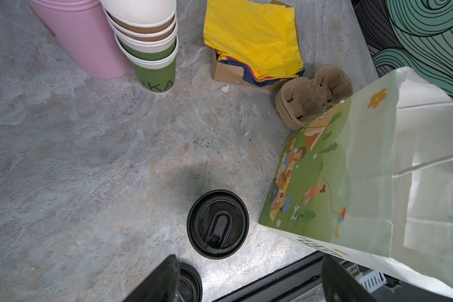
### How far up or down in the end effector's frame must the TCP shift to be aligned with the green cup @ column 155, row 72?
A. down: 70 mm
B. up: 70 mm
B.

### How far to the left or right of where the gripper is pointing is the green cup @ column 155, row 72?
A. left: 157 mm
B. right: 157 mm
A.

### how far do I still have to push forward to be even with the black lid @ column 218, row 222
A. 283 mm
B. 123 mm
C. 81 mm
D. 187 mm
B.

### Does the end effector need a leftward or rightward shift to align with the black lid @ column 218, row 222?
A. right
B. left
B.

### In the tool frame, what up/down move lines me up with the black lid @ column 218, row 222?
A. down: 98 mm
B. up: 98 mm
A.

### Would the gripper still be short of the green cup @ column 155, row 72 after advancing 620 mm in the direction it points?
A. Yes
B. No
B.

